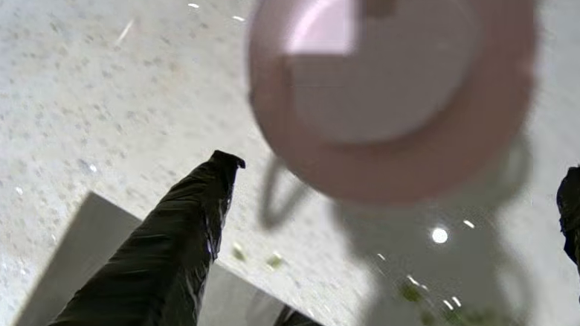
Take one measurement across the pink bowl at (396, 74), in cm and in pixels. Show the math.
True size: about 13.9 cm
Opposite edges: (250, 74), (532, 74)
Size in the image = 532 - 250 = 282 px
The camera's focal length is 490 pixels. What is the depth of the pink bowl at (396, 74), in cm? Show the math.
Distance = focal length * true size / size in the image = 490 * 13.9 / 282 = 24.2 cm
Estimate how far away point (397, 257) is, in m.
0.27
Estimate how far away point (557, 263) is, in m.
0.28
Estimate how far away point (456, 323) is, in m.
0.29
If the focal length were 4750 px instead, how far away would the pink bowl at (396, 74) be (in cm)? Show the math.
Distance = focal length * true size / size in the image = 4750 * 13.9 / 282 = 234.1 cm
